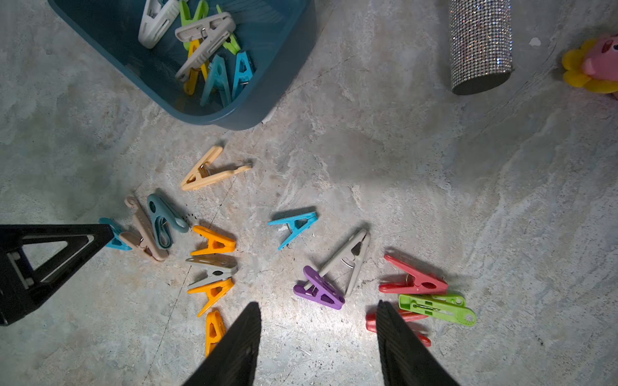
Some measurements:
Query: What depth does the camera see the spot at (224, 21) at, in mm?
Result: 209 mm
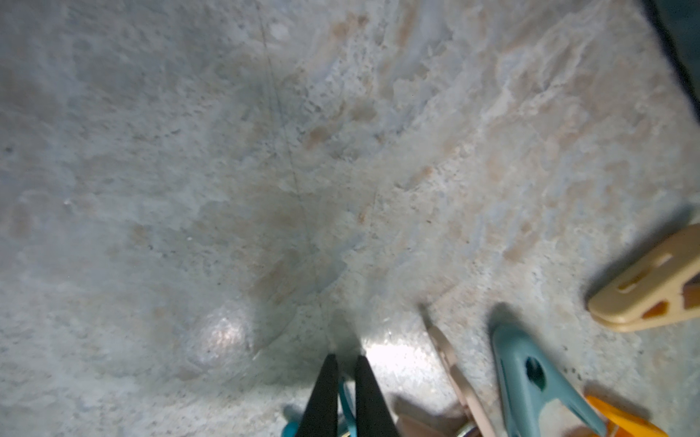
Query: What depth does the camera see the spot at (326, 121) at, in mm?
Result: 81 mm
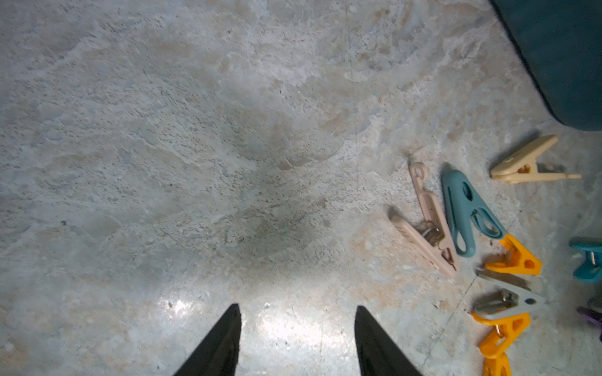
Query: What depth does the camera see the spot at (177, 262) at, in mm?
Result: 124 mm
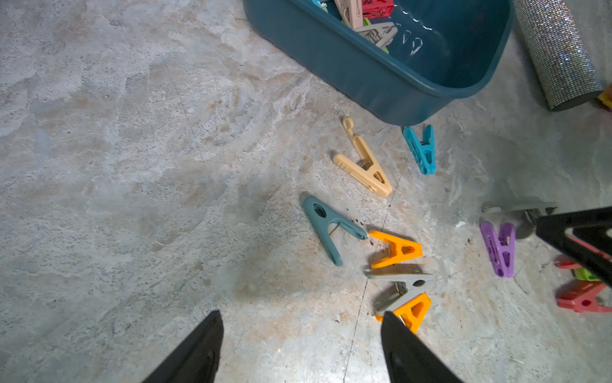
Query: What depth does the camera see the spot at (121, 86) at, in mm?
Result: 187 mm
